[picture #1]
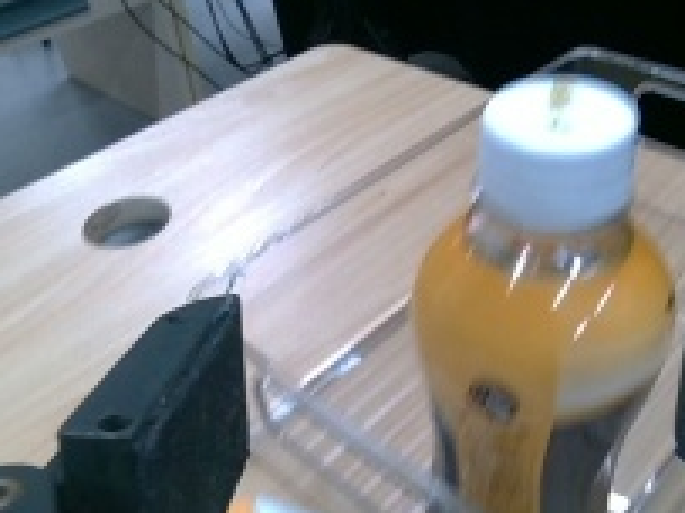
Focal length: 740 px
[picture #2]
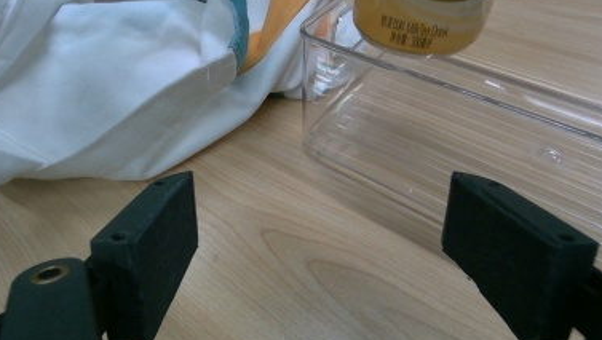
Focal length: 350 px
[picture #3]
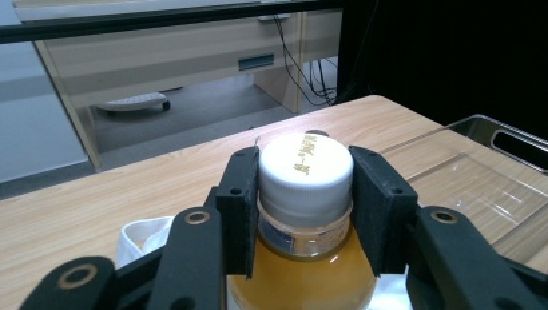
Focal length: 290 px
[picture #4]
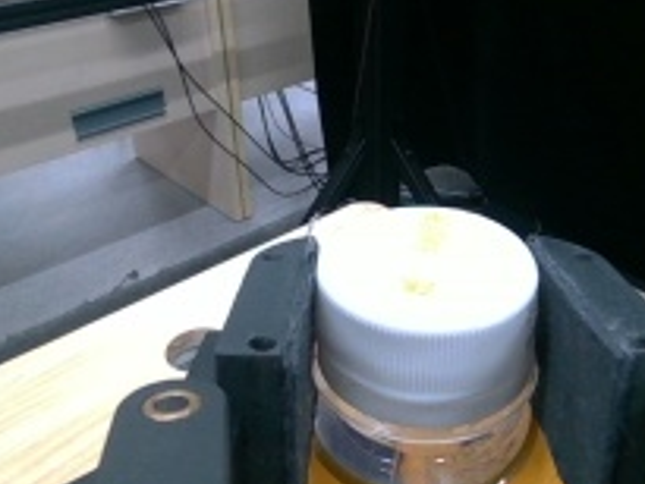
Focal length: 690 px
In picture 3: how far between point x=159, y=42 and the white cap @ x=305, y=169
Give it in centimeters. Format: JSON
{"answer_cm": 140.9}

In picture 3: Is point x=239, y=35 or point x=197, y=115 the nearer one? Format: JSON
{"answer": "point x=239, y=35"}

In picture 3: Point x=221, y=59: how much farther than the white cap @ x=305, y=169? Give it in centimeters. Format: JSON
{"answer_cm": 138.3}

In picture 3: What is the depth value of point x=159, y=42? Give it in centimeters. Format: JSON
{"answer_cm": 129.4}

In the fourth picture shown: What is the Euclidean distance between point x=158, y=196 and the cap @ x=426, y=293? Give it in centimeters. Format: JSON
{"answer_cm": 195.8}

